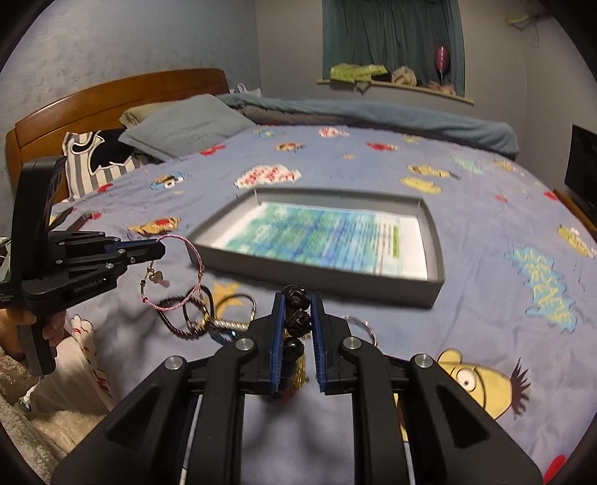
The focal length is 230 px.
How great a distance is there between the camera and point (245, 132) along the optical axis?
1075 mm

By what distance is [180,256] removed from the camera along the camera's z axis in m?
0.30

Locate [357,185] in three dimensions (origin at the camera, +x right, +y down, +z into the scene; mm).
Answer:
(128, -123, 455)

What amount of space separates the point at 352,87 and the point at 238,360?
248.3 cm

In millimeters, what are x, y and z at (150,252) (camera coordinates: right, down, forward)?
(-138, 7, 187)

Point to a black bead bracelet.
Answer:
(297,317)

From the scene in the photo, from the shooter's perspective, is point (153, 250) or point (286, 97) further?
point (286, 97)

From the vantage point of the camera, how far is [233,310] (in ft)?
0.74

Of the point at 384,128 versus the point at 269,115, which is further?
the point at 269,115

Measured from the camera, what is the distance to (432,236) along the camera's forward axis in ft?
0.79

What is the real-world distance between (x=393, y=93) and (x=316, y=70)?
0.81 meters

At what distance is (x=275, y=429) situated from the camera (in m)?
0.13

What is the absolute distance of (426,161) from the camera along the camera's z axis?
1.956 ft

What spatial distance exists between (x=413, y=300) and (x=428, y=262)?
0.07m

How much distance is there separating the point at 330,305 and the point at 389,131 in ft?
3.73

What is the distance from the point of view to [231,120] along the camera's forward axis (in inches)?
44.07

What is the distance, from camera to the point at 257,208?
40.6 centimetres

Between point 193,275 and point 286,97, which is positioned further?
point 286,97

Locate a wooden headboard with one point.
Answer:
(112, 90)
